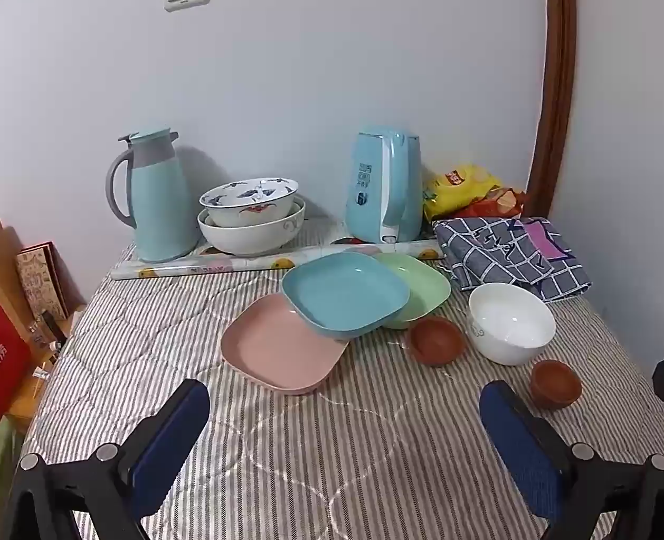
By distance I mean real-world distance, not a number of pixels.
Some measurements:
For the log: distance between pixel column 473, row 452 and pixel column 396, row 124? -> That's roughly 60.2 cm.
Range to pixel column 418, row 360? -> The camera is 35.7 cm from pixel column 418, row 360.
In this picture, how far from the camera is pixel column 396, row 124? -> Around 62.2 cm.
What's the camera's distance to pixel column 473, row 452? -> Somewhere near 26.8 cm.
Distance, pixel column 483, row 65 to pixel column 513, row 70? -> Roughly 8.3 cm in a straight line.
